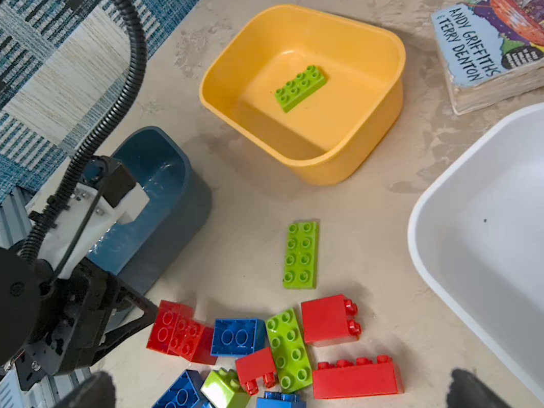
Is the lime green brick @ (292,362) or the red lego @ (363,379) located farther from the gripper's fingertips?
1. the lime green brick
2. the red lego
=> 1
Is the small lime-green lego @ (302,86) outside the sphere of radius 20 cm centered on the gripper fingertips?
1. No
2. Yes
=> 2
